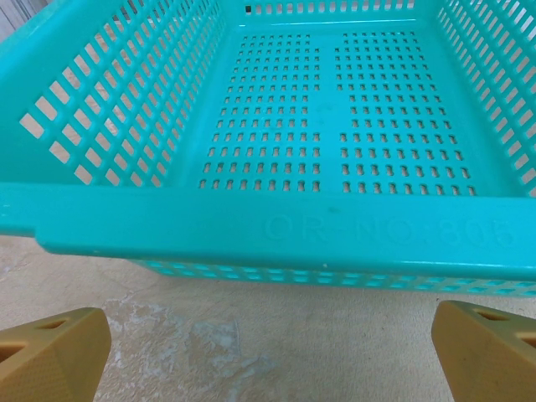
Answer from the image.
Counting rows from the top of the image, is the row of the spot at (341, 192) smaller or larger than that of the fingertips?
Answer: smaller
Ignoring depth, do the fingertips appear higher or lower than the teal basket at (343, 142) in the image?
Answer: lower
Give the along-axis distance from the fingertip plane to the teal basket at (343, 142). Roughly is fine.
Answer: 147 mm
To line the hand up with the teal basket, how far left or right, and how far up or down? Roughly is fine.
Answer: 52 mm right, 9 mm up
